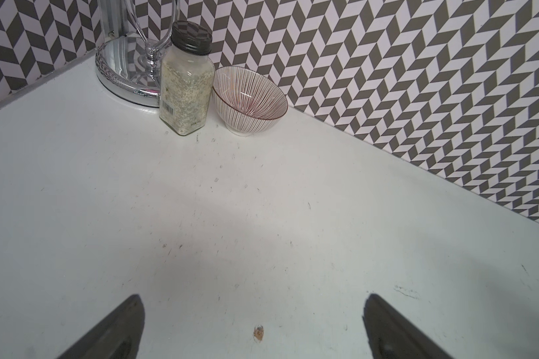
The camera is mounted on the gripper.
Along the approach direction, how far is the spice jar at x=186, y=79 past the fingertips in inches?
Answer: 8.2 inches
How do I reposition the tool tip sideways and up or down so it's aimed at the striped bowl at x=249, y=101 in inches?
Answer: 0.2 inches to the right, 1.3 inches up
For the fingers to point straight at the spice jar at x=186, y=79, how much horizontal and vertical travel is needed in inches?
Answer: 2.7 inches to the left, 2.8 inches up
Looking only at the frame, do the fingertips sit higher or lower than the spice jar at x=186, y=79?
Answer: lower
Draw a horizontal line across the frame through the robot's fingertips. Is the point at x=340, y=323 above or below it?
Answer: below
